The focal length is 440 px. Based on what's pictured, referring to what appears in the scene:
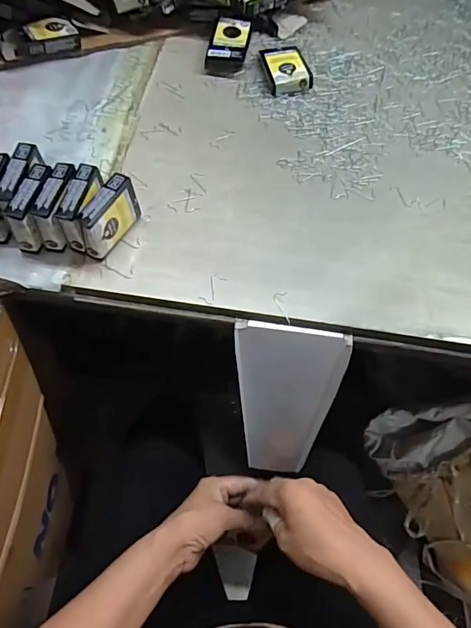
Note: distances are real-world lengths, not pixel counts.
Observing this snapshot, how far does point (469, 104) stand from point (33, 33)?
595mm

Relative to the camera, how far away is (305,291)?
45.6cm

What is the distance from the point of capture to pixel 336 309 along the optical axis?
0.446 metres

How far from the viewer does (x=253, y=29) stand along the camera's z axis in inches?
26.32

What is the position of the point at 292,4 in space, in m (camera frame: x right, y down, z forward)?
(0.086, -0.466, 0.658)

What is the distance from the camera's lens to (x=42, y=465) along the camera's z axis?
0.576 m

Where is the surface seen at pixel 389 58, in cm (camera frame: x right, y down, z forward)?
(22.8, -37.9, 64.8)

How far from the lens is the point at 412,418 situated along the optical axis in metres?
0.759

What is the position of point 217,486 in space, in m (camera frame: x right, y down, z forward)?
(-0.020, 0.192, 0.486)

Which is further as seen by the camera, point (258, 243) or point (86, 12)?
point (86, 12)

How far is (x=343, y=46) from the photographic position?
2.174 feet

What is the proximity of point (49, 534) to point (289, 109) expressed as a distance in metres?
0.690

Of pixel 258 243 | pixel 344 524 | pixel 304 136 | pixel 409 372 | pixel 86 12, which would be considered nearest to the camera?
pixel 344 524

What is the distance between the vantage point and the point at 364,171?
1.751ft

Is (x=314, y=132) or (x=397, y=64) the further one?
(x=397, y=64)

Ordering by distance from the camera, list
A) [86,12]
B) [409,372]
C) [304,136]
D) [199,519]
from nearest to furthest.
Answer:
[199,519] → [304,136] → [86,12] → [409,372]

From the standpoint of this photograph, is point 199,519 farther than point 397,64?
No

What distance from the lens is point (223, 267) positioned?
0.465 m

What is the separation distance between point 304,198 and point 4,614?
1.912 ft

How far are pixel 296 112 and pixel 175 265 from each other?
0.935ft

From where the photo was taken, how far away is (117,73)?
60.6cm

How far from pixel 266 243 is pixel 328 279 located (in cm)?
7.9

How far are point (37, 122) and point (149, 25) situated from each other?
24.0 centimetres
